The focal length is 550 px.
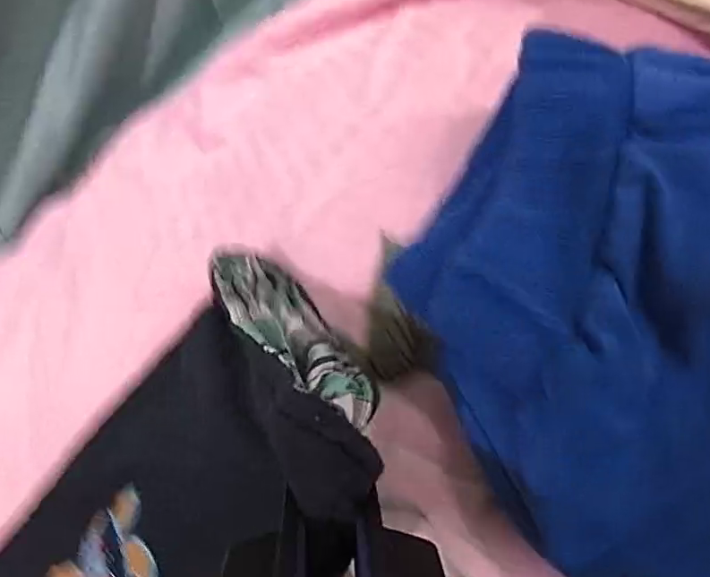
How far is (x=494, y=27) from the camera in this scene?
0.21 meters

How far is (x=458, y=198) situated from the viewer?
0.16m

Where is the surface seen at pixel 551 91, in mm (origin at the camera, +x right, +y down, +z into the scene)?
(54, -56, 140)

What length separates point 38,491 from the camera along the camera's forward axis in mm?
216

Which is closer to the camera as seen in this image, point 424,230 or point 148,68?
point 424,230

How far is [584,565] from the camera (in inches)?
4.06

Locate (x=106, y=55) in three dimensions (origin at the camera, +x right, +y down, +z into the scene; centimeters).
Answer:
(-13.7, -13.6, 27.0)

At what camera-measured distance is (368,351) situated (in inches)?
6.83

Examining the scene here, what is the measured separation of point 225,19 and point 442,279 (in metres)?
0.24

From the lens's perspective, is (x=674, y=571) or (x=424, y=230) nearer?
(x=674, y=571)

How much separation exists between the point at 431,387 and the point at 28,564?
0.20 m

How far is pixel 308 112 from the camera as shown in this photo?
238mm

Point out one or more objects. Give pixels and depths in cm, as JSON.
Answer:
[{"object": "bright blue garment", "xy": [699, 350], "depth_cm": 10.6}, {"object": "pants", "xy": [127, 486], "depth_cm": 18.7}]

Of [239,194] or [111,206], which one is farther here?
[111,206]

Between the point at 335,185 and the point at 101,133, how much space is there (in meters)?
0.18

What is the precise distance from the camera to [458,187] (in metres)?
0.17

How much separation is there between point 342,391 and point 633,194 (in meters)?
0.09

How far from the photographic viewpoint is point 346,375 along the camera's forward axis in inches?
6.22
